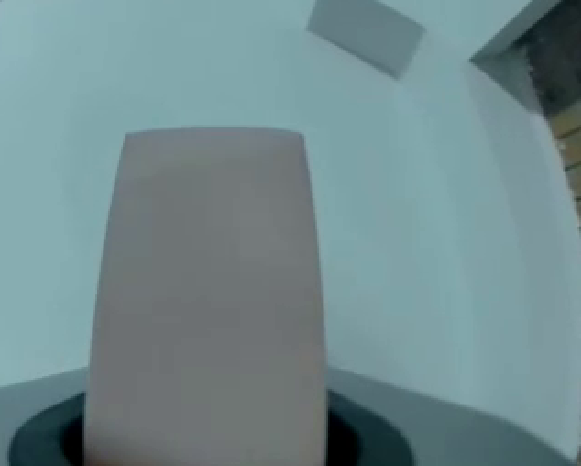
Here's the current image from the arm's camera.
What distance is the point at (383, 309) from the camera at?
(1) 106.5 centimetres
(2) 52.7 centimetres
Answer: 2
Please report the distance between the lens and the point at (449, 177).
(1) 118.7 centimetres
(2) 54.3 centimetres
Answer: 2
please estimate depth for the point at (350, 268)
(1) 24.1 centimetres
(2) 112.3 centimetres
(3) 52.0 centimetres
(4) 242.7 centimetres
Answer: 3
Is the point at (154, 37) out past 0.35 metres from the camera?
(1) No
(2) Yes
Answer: 2
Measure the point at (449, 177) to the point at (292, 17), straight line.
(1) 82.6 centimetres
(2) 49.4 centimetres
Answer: 2
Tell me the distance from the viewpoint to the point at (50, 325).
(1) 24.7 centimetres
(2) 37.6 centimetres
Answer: 2
